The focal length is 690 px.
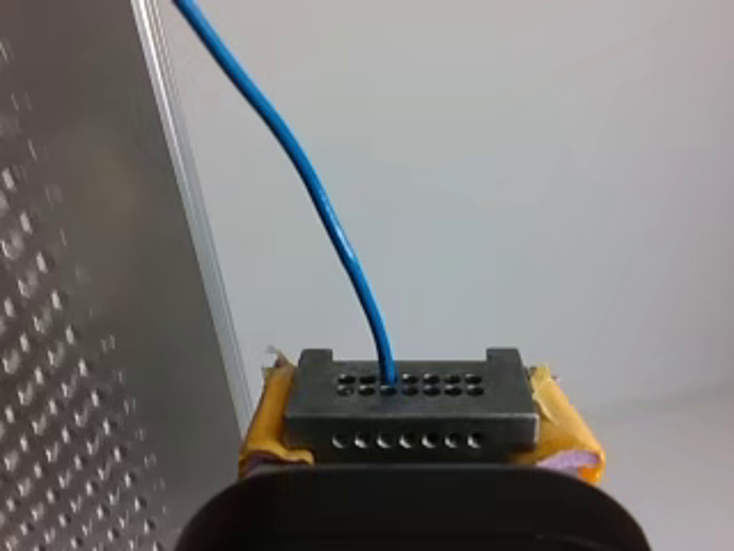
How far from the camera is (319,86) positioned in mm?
959

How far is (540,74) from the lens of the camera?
40.07 inches

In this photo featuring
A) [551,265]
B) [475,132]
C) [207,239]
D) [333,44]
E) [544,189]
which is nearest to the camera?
[207,239]

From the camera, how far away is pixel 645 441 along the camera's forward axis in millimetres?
1329

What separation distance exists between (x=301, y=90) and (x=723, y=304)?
3.039 feet

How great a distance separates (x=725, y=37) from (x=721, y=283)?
47.1 centimetres

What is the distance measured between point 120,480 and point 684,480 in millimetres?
1150

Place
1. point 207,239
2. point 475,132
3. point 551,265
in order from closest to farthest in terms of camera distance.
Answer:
point 207,239 → point 475,132 → point 551,265

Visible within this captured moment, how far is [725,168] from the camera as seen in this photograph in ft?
3.860

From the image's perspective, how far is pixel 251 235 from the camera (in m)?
1.054

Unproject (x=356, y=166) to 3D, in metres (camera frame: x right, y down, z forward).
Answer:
(-0.015, -0.161, 1.027)

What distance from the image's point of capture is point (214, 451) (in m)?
0.382

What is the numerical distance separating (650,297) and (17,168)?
3.957 feet

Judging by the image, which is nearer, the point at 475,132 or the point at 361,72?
the point at 361,72

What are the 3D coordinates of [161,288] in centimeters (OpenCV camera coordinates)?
(-9.5, 0.6, 32.7)

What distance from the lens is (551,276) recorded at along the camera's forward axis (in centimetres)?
121.0

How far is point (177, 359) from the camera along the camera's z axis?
1.140 feet

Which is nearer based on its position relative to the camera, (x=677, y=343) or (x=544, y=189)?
(x=544, y=189)

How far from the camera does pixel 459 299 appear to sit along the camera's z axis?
119.2 cm

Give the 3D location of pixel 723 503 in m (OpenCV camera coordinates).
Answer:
(0.630, 0.403, 1.188)

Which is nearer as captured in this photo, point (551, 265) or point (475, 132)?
point (475, 132)

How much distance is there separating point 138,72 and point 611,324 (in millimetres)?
1174

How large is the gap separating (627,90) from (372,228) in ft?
1.468
